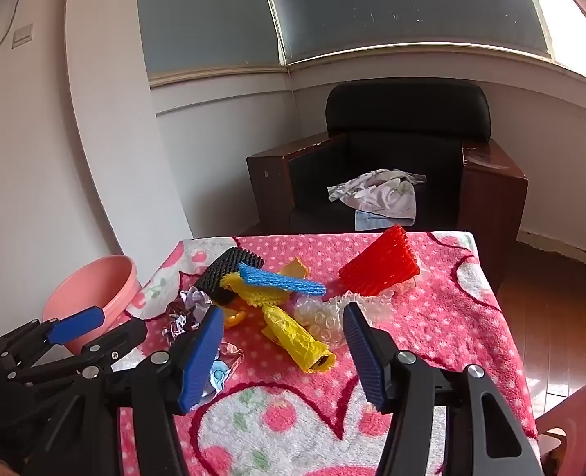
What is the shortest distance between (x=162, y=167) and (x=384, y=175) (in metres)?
0.792

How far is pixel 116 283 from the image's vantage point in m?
0.440

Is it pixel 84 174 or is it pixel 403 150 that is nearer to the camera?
pixel 84 174

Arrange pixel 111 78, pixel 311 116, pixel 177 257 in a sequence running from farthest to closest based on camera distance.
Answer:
pixel 311 116, pixel 111 78, pixel 177 257

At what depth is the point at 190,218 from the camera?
115.5 centimetres

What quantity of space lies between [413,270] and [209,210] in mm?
1150

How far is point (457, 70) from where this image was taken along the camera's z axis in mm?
785

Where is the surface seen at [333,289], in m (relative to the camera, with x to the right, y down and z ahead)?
(0.051, 0.064, 0.310)

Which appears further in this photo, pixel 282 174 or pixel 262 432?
pixel 282 174

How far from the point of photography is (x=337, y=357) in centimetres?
22.6

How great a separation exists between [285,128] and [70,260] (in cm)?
138.0

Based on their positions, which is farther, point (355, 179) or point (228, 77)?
point (228, 77)

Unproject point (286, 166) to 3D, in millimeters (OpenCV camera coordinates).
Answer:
(-21, -240, 821)

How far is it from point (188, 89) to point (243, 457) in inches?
48.97

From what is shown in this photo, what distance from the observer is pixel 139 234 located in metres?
0.759

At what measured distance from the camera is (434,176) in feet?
3.007

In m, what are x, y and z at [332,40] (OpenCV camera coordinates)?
(0.239, -1.137, 1.110)

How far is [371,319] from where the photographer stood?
0.224 m

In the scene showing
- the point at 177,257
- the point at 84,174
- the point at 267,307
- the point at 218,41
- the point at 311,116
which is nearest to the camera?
the point at 267,307

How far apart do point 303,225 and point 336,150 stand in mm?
430

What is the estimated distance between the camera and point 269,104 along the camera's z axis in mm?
1360

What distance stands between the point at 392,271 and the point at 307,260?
0.142 m

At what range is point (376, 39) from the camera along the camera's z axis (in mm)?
964
